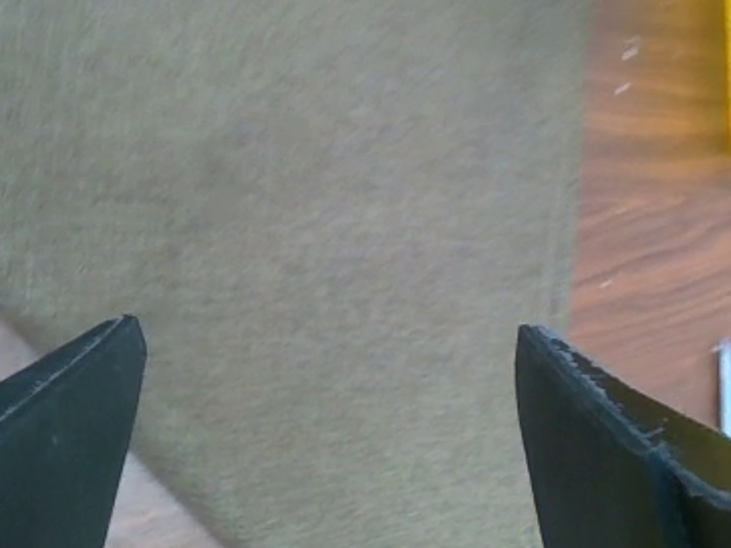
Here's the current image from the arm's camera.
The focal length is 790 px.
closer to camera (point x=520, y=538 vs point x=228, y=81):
Point x=228, y=81.
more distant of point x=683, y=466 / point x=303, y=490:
Point x=303, y=490.
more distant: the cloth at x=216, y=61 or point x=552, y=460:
The cloth at x=216, y=61.
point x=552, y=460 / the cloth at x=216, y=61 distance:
19.8 cm.
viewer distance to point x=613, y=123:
38.3 cm.
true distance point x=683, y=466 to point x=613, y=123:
32.6 cm.
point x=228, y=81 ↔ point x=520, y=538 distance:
25.0 cm.
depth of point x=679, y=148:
41.3 cm.
